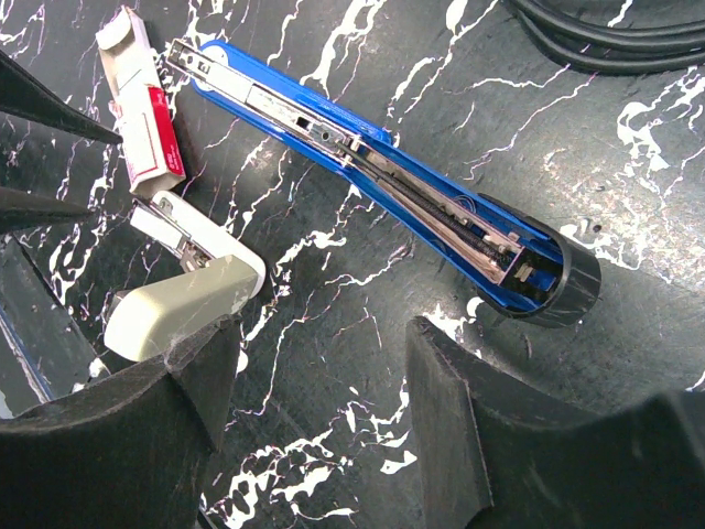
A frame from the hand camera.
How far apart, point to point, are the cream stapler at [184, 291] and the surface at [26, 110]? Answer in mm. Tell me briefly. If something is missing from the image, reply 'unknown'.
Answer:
98mm or so.
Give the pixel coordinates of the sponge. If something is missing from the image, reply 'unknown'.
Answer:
unknown
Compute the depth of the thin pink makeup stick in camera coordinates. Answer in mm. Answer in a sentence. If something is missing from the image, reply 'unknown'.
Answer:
unknown
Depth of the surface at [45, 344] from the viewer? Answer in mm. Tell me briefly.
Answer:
408mm or so.
